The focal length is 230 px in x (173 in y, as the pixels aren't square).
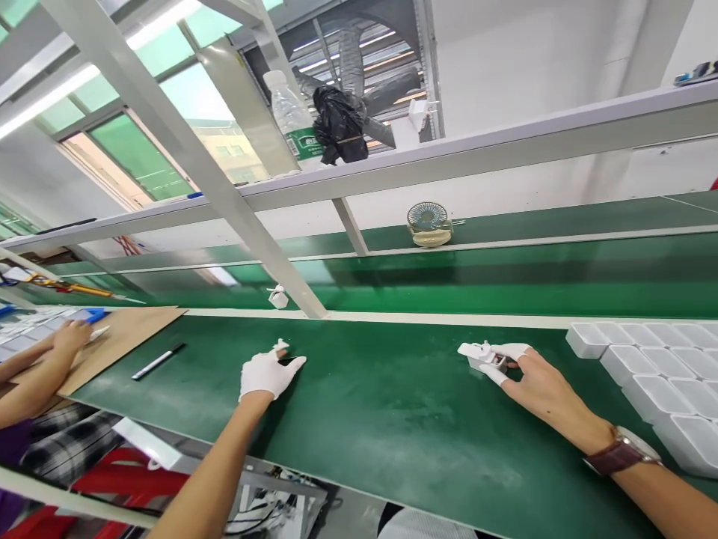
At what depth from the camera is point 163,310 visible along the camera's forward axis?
1.075m

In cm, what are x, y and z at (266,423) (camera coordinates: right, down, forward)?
(-16.7, 37.2, 43.4)

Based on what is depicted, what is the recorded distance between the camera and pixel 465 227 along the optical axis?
2.441 meters

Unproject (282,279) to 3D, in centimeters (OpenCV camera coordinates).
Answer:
(-18.1, 3.3, 57.8)

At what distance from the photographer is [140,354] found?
80.2cm

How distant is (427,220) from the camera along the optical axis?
909 mm

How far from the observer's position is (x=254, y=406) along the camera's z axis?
399 millimetres

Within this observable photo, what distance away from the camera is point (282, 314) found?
0.761 meters

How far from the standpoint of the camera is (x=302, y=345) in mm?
614

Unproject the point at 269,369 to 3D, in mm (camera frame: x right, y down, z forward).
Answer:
(-182, 275, 494)

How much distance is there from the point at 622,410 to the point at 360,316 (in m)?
0.502

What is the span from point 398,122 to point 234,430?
686mm

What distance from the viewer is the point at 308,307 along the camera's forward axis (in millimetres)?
648

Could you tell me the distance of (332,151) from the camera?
40.5 cm
